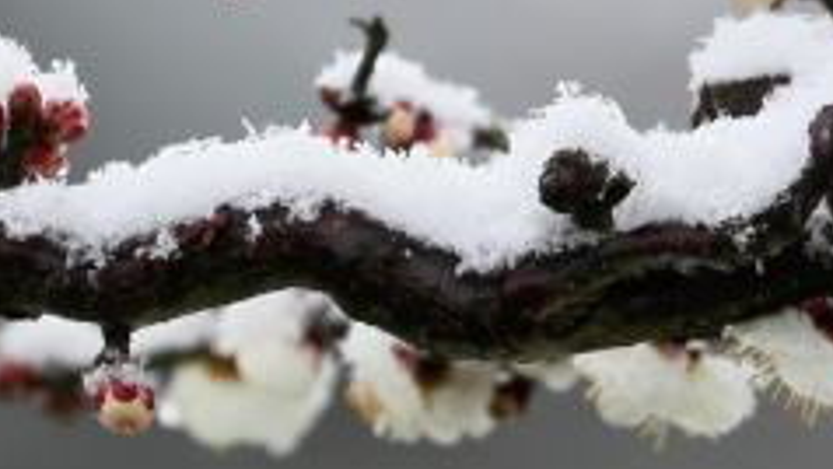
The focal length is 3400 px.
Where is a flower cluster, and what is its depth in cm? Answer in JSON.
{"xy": [404, 110], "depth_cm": 49.6}
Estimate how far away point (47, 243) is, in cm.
40.9
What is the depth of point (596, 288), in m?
0.399
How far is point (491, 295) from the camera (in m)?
0.399
